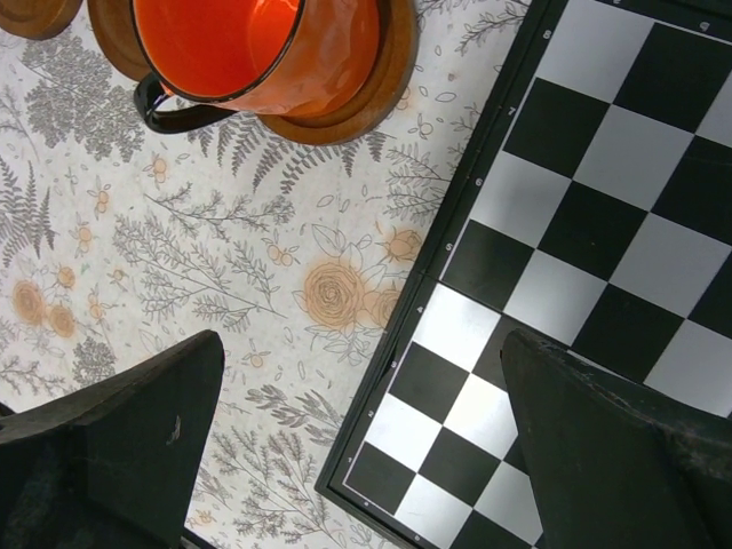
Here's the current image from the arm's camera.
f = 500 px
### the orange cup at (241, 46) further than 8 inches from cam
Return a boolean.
true

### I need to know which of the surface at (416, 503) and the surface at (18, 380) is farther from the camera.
the surface at (18, 380)

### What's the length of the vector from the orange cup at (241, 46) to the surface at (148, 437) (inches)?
9.3 inches

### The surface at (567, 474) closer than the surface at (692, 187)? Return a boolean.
true

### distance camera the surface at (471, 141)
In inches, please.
9.5 inches

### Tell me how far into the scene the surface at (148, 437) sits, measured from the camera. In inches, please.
3.9 inches

